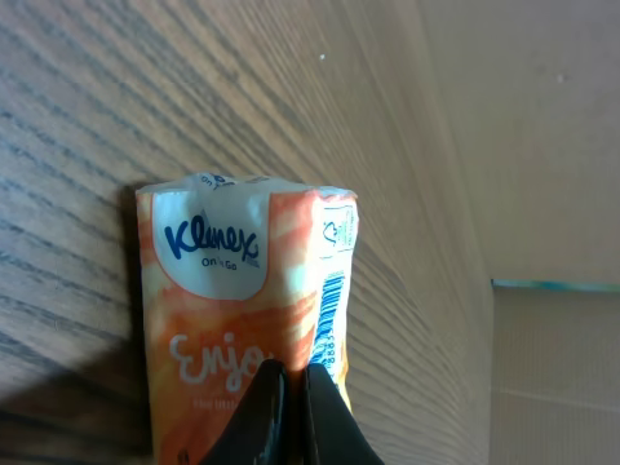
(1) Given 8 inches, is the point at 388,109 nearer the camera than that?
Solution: No.
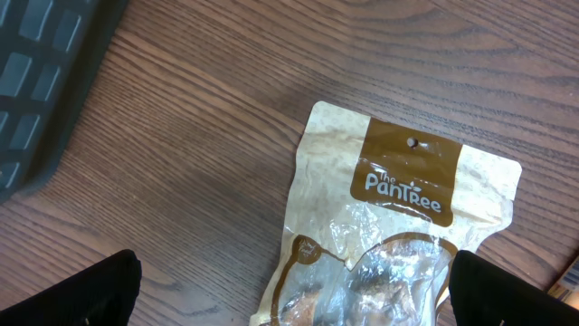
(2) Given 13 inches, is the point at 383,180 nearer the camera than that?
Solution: Yes.
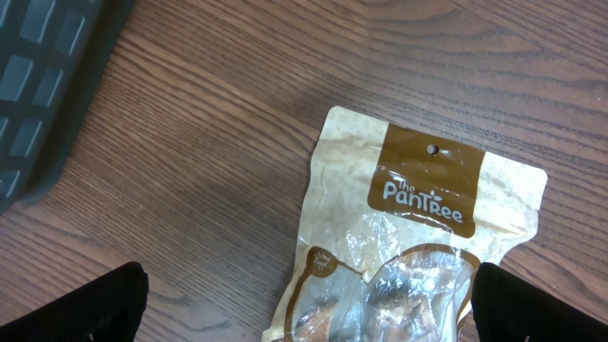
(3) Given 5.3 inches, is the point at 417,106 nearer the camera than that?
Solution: No.
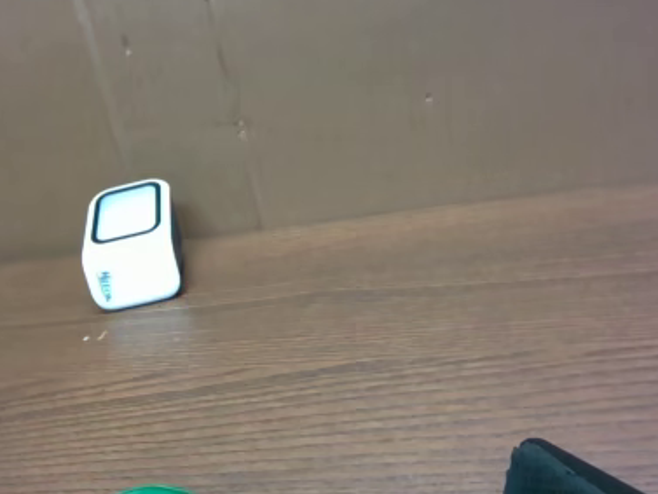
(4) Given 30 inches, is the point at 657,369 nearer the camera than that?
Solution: Yes.
